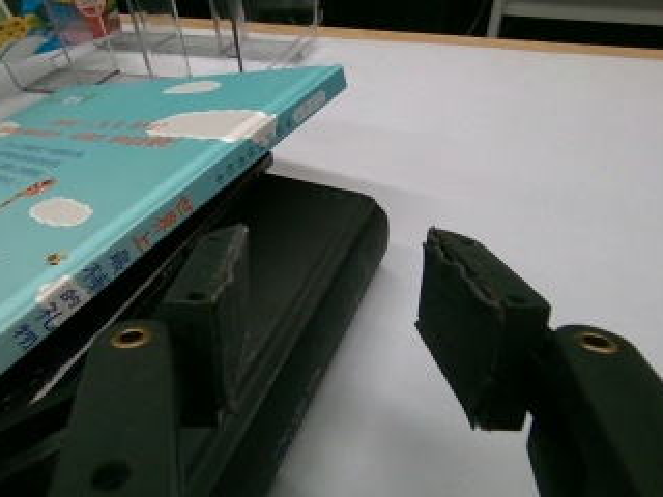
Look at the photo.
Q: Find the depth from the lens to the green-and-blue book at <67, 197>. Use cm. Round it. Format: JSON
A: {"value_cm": 15}
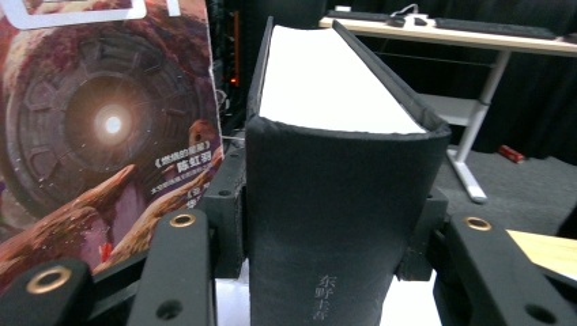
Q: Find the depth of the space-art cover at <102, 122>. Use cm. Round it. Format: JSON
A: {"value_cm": 15}
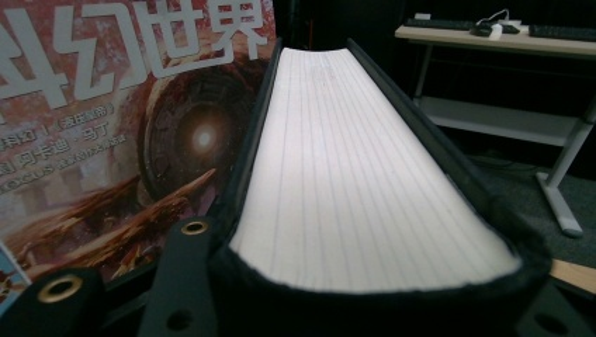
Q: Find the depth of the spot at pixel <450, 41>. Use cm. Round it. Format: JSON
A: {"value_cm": 119}
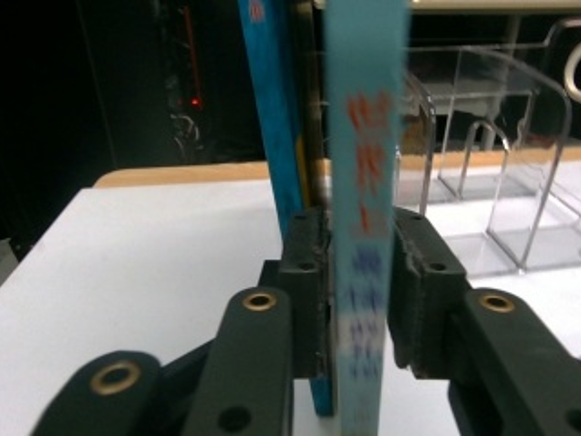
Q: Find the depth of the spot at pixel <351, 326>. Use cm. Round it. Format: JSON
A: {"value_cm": 7}
